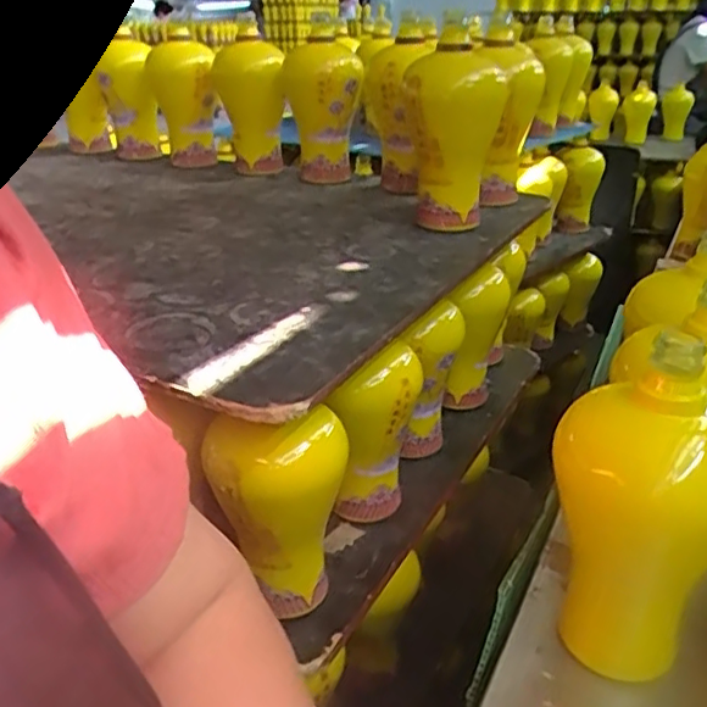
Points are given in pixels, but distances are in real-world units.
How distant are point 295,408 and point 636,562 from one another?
210 mm

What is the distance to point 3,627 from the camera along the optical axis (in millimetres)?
206

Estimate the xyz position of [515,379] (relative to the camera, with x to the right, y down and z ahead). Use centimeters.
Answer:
(20.8, 3.4, 91.2)

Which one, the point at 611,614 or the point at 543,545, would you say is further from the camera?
the point at 543,545

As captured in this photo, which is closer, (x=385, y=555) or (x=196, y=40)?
(x=385, y=555)

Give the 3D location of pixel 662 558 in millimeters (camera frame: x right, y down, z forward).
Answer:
(163, 109, 374)

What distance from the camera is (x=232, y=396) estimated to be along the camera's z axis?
436mm

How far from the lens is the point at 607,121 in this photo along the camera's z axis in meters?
1.59

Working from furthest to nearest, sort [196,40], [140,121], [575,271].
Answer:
1. [575,271]
2. [140,121]
3. [196,40]

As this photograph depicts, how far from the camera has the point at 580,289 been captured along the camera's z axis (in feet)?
4.36

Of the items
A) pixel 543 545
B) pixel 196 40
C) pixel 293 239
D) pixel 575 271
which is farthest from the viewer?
pixel 575 271

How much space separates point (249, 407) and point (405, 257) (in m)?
0.27

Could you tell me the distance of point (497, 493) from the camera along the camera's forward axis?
3.313 feet

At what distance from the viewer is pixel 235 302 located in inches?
21.90

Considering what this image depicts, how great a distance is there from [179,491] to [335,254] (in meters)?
0.39

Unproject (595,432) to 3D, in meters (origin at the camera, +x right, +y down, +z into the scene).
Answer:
(0.135, 0.044, 0.395)

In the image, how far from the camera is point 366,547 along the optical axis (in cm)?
64.4

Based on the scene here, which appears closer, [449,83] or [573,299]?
[449,83]

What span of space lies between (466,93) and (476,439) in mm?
365

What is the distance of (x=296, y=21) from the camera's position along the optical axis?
0.84 metres

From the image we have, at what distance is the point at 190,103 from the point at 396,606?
2.209 feet

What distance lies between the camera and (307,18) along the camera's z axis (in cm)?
83.3

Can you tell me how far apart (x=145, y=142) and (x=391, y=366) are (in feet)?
2.06
